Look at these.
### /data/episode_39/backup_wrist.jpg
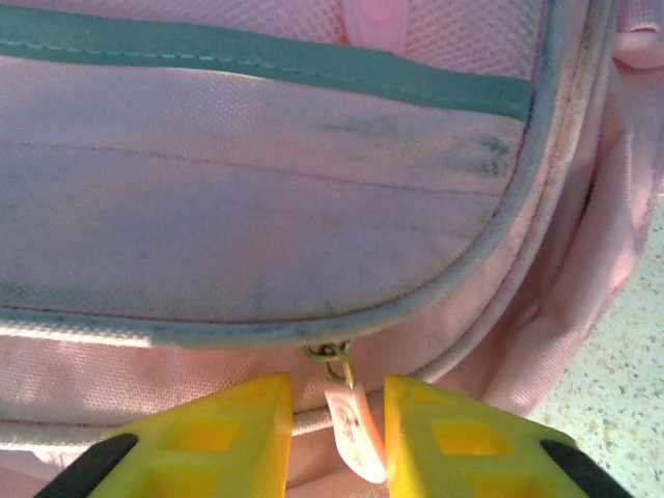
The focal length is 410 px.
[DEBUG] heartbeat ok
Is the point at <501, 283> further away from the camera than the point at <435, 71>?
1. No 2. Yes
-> 2. Yes
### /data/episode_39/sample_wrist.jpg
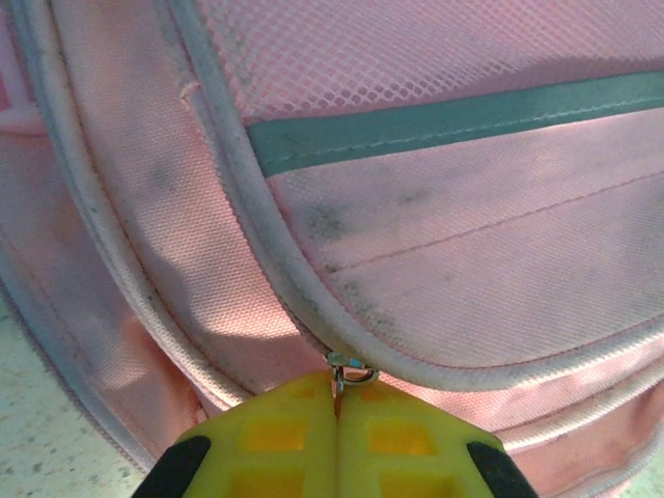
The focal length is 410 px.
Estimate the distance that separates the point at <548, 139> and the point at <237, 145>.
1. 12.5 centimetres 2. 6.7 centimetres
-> 2. 6.7 centimetres
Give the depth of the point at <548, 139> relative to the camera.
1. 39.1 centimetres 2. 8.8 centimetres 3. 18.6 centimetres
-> 2. 8.8 centimetres
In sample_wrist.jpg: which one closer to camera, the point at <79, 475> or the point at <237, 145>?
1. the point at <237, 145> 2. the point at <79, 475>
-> 1. the point at <237, 145>
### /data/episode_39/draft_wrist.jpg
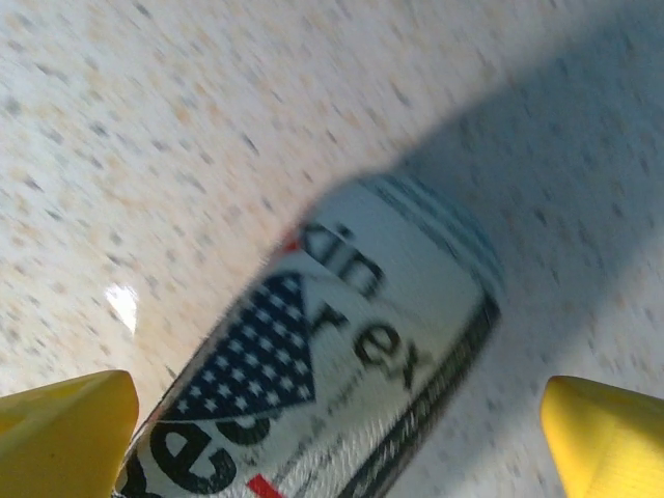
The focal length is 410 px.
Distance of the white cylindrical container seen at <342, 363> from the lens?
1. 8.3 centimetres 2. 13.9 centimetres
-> 1. 8.3 centimetres
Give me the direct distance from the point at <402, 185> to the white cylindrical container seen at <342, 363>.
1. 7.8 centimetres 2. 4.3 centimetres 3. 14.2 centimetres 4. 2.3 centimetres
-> 2. 4.3 centimetres
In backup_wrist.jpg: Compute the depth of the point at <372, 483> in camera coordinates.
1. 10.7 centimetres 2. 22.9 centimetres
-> 1. 10.7 centimetres
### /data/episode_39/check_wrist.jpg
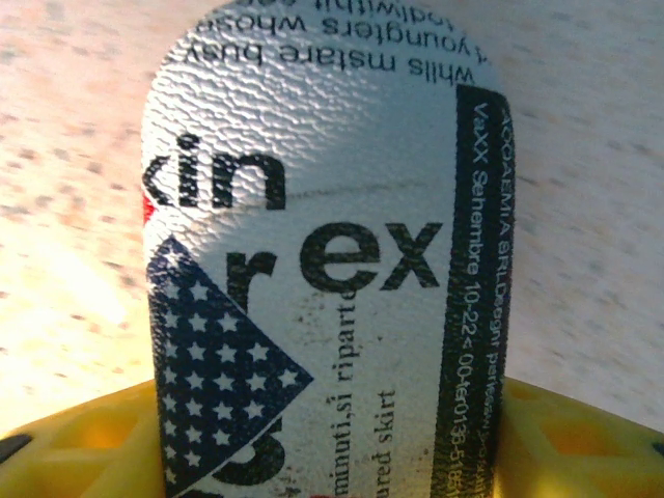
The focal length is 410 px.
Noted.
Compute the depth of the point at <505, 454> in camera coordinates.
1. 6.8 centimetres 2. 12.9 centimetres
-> 1. 6.8 centimetres
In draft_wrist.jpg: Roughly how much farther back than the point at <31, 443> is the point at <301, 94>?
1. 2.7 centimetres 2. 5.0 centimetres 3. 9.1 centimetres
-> 2. 5.0 centimetres
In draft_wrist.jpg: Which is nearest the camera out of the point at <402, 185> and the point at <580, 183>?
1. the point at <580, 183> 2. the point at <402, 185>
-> 2. the point at <402, 185>
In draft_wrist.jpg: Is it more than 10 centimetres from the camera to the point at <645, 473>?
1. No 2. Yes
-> 1. No
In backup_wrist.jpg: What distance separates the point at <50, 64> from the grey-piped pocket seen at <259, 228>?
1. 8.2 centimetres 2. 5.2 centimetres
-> 2. 5.2 centimetres
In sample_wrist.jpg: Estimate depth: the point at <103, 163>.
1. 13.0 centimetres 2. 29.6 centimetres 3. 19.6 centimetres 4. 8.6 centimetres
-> 4. 8.6 centimetres
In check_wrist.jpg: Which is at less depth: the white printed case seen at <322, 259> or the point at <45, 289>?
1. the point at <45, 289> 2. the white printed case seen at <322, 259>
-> 2. the white printed case seen at <322, 259>
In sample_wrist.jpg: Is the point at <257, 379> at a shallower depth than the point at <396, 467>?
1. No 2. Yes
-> 1. No
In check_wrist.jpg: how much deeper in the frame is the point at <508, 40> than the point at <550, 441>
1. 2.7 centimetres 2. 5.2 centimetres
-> 1. 2.7 centimetres
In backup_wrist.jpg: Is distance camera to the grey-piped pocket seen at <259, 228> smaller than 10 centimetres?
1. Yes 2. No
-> 1. Yes
